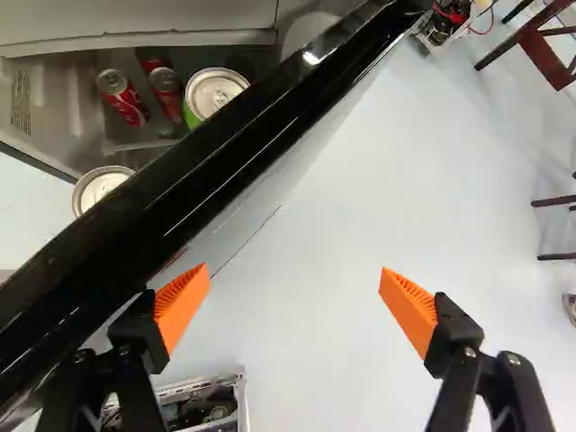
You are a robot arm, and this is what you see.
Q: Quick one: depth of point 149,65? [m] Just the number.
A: 0.40
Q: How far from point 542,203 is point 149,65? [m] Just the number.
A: 2.05
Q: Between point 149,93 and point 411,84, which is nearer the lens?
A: point 149,93
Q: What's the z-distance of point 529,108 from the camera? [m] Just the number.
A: 1.49
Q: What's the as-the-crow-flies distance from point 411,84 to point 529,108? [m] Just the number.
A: 1.04
